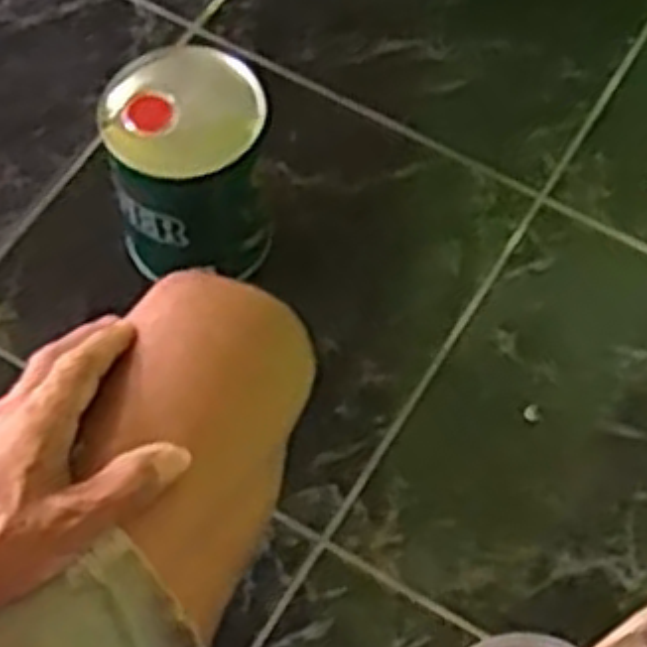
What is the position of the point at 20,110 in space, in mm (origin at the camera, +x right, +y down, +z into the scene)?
(-223, -158, 970)

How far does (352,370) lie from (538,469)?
13.6 cm

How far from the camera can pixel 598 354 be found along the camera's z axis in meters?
0.876

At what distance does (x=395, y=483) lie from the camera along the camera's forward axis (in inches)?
33.03

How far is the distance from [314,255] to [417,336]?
0.092 meters

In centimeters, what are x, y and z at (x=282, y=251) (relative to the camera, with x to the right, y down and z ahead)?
(-2.8, -5.0, 89.9)

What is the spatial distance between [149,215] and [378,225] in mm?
175

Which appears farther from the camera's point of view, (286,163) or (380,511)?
(286,163)

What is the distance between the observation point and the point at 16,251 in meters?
0.918

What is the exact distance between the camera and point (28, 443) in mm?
539

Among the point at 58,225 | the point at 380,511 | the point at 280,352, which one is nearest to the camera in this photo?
the point at 280,352

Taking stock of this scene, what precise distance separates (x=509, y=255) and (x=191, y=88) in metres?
0.253

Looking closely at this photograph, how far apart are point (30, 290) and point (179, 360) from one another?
0.336 meters

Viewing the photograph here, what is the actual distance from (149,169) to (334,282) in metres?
0.166

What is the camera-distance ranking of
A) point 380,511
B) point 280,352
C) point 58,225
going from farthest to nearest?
point 58,225, point 380,511, point 280,352

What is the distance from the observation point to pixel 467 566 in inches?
32.01

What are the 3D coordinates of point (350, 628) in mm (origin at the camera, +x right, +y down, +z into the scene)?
(16, 181, 792)

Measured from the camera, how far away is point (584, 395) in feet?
2.831

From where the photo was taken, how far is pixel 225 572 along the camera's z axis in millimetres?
606

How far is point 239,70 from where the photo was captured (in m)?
0.824

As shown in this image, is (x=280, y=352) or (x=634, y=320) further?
(x=634, y=320)

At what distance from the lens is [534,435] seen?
0.852 m

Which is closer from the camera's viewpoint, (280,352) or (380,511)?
(280,352)
